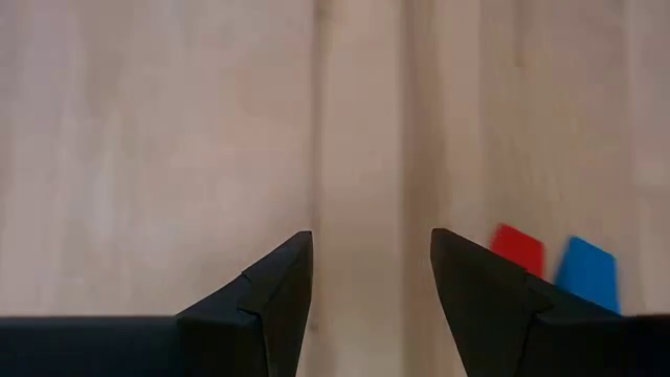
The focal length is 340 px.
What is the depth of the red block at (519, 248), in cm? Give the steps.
Physical span ~ 3.2 cm
Endpoints: (493, 236), (544, 261)
Apparent span = sqrt((544 - 493)**2 + (261 - 236)**2) = 57 px
Depth = focal length * physical span / apparent span = 340 * 3.2 / 57 = 19.1 cm
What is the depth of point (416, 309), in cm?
17.1
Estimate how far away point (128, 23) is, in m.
0.167
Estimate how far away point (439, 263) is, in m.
0.096
